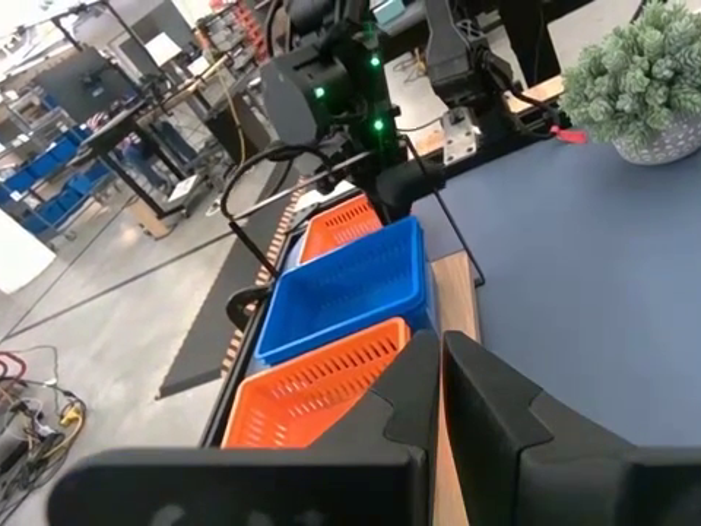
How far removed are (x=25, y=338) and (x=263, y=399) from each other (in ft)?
15.86

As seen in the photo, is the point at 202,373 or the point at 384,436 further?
the point at 202,373

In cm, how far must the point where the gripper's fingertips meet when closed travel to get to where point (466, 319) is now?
30.2

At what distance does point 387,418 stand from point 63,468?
9.801ft

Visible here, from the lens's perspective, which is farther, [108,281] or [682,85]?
[108,281]

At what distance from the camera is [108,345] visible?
332.8cm

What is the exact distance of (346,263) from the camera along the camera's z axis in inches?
18.87

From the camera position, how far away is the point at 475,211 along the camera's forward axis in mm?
579

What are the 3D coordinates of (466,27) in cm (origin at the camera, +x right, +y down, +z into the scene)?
(14.6, -29.5, 57.9)

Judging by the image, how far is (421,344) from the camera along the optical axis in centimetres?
9.5

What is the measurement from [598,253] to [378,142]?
0.779 feet

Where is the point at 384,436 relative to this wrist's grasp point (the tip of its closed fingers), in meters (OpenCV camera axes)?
(-0.017, 0.002, -0.048)

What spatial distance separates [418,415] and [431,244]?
52.3cm

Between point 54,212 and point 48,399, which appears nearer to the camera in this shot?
point 48,399

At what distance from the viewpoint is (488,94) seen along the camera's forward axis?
1.961 ft

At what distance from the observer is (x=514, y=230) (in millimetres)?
510

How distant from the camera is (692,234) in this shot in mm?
375

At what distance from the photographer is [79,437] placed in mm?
2630

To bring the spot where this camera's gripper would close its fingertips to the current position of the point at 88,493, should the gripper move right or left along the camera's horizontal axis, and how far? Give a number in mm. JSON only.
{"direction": "left", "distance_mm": 41}

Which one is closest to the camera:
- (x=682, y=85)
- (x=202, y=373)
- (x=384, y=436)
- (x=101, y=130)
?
(x=384, y=436)

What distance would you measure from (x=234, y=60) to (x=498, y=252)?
488.6cm

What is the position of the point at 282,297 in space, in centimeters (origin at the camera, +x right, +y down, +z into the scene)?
(-6.5, 3.4, 47.2)

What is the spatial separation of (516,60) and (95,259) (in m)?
5.08

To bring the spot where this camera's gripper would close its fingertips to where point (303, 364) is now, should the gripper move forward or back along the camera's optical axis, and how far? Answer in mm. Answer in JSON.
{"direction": "forward", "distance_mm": 277}

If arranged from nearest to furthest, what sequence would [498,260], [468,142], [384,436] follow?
[384,436], [498,260], [468,142]

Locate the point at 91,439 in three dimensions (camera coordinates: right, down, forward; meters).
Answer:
(-1.326, 0.908, 2.549)

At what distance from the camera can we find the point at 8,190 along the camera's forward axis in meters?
4.77
